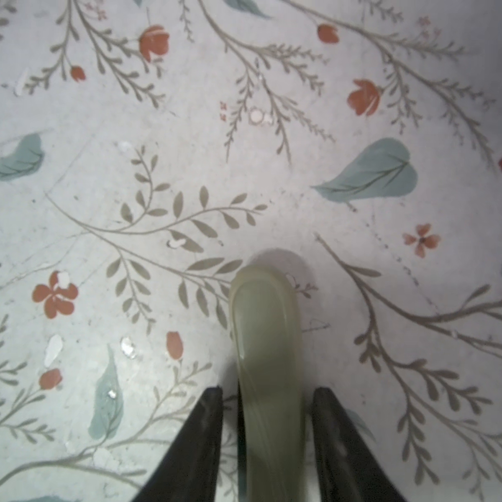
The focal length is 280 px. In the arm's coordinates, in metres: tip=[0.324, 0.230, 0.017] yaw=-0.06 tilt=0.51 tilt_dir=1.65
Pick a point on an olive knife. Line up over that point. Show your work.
Olive knife: at (266, 331)
Going straight down, the gripper lands at: (268, 405)
Error right in the picture: about 0.000 m
Error up in the picture: about 0.024 m
Picture right, in the arm's axes = (cos(yaw), sin(yaw)) = (cos(-0.06), sin(-0.06)) = (0.998, -0.060)
Picture up, in the arm's axes = (-sin(yaw), cos(yaw)) = (0.060, 0.998)
Move = error right * picture right + error up * picture up = 0.000 * (0.998, -0.060) + 0.024 * (0.060, 0.998) = (0.001, 0.024) m
New position = tip + move = (0.324, 0.230) + (0.001, 0.024) = (0.325, 0.254) m
Distance to move = sqrt(0.001^2 + 0.024^2) = 0.024 m
Lined up before moving (within 0.02 m)? 0.024 >= 0.02, so no
